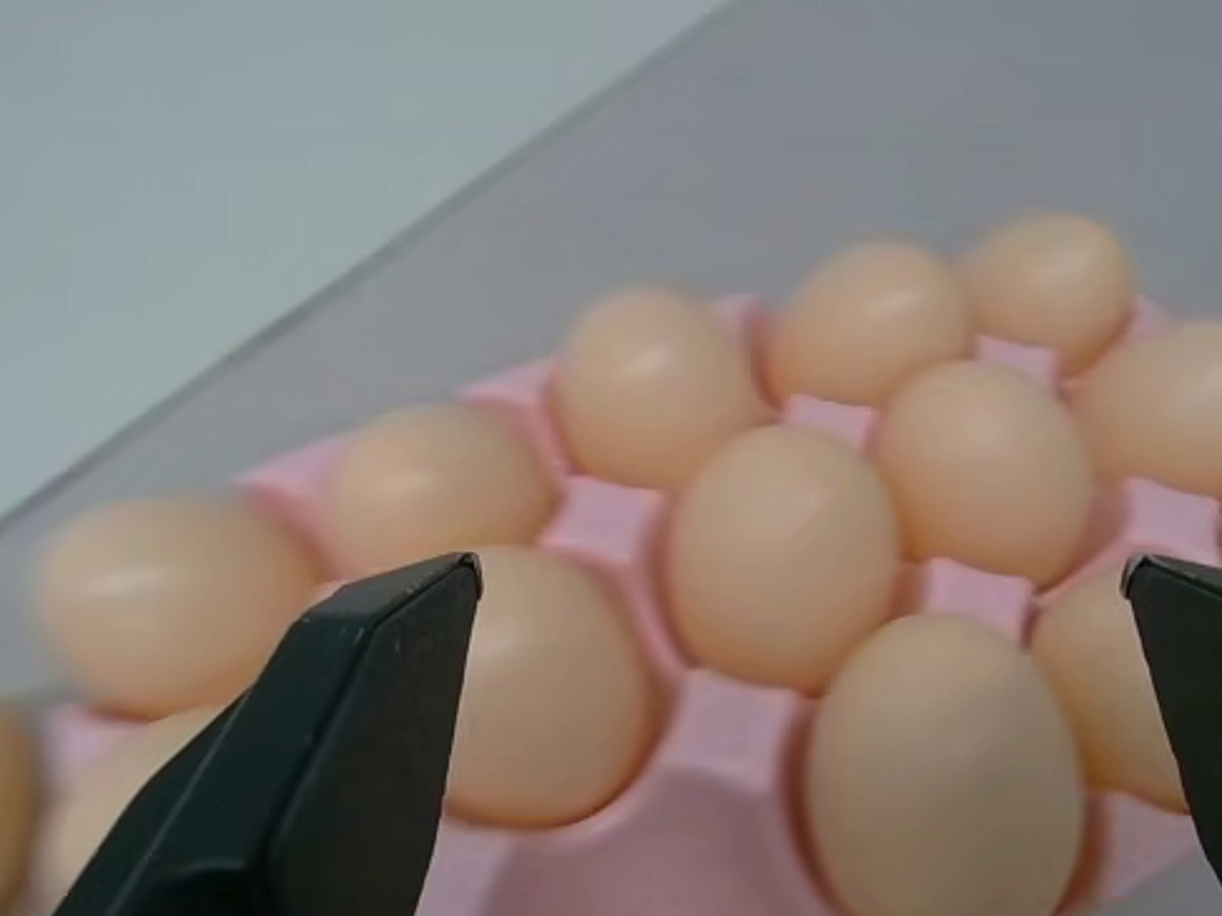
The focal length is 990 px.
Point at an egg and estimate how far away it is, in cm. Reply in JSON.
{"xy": [942, 791], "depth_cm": 12.9}
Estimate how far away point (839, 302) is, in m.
0.195
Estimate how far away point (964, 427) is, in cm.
16.7
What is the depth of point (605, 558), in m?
0.166
